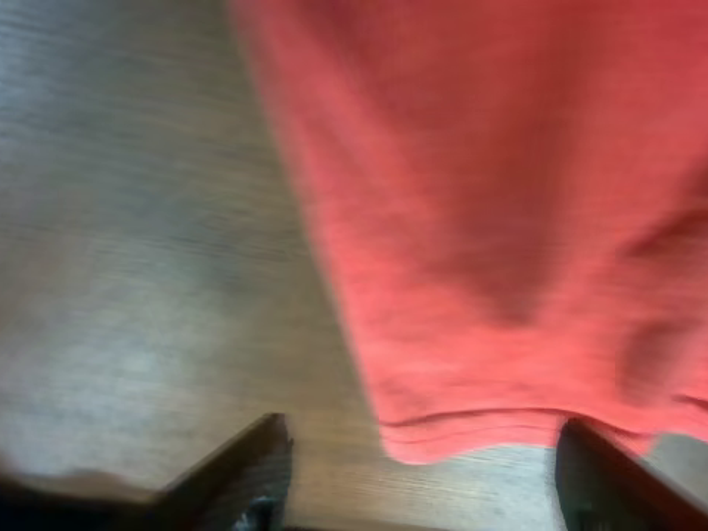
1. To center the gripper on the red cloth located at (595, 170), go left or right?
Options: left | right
right
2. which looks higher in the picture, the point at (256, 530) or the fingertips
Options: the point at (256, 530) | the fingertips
the fingertips
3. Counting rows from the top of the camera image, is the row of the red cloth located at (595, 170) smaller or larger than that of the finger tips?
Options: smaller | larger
smaller
